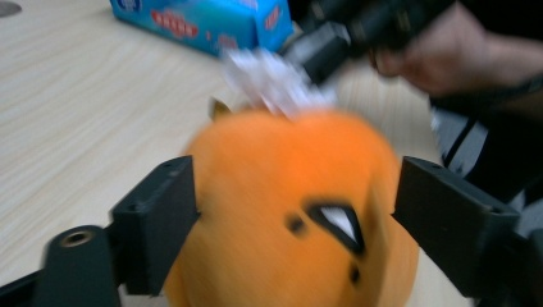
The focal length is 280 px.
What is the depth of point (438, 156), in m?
0.291
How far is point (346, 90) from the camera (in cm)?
34.6
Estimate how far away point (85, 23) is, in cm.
32.8
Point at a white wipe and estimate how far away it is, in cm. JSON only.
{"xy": [275, 86], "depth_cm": 12.8}
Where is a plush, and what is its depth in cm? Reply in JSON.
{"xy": [296, 243], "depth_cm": 9.6}
